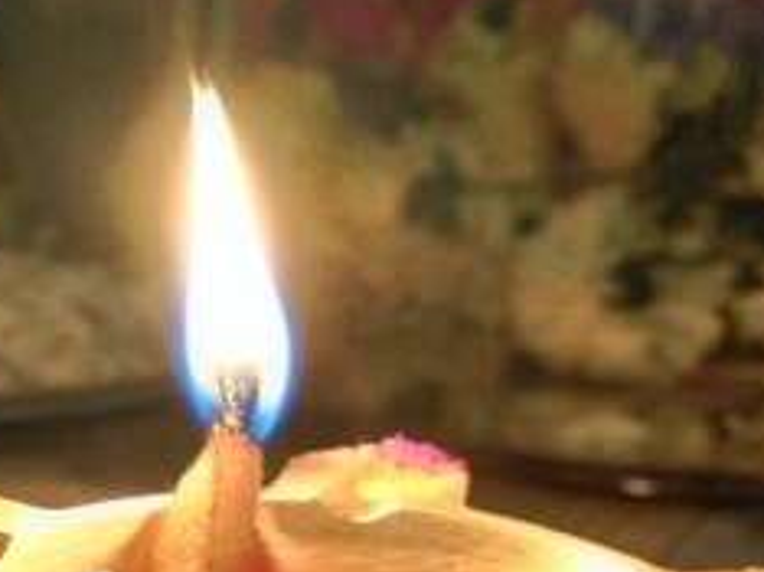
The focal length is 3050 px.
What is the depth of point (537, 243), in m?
0.575
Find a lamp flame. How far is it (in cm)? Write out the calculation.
Location: (230, 282)
Endpoints: (204, 83), (256, 436)
Span in pixels = √((256 − 204)² + (436 − 83)²) = 357 px
Real span ≈ 3.4 cm
Distance = focal length × real span ÷ span in pixels = 3050 × 3.4 ÷ 357 = 29.0 cm
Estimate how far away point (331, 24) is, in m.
0.696
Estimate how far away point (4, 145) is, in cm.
72.7
